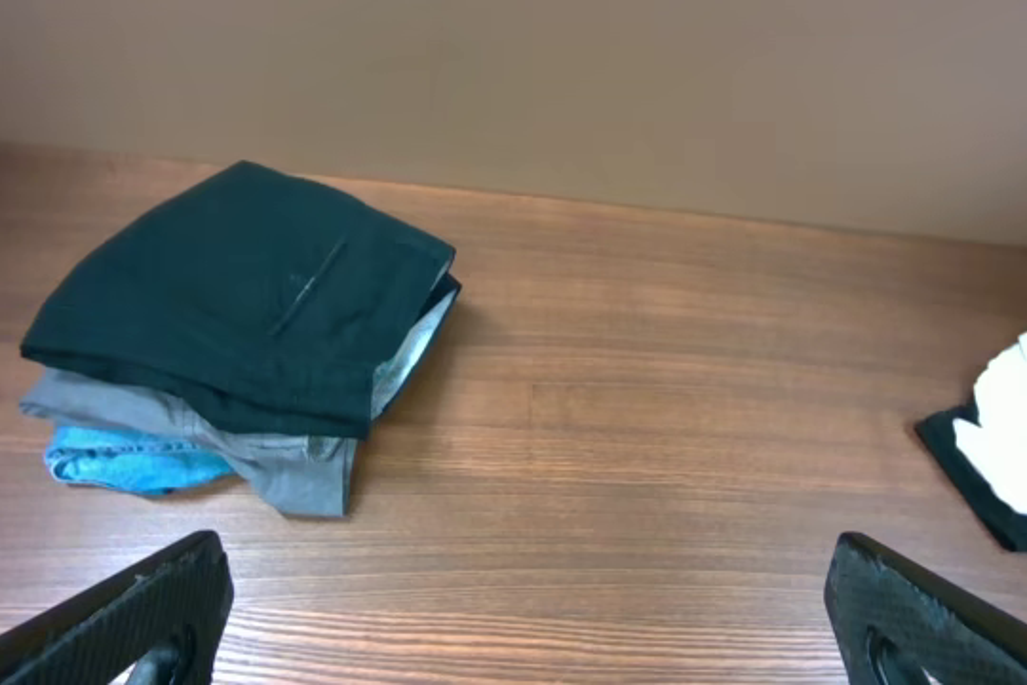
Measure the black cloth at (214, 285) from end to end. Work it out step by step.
Real size: about 25.5 cm
Endpoints: (104, 245), (395, 352)
Size in pixels = sqrt((395 - 104)^2 + (352 - 245)^2) = 310 px
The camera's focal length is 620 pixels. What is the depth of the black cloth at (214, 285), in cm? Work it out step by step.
Depth = focal length * real size / size in pixels = 620 * 25.5 / 310 = 51.0 cm
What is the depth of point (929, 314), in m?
0.76
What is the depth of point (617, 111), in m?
0.68
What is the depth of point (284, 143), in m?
0.71
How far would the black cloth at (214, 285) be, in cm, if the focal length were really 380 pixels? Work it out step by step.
Depth = focal length * real size / size in pixels = 380 * 25.5 / 310 = 31.3 cm
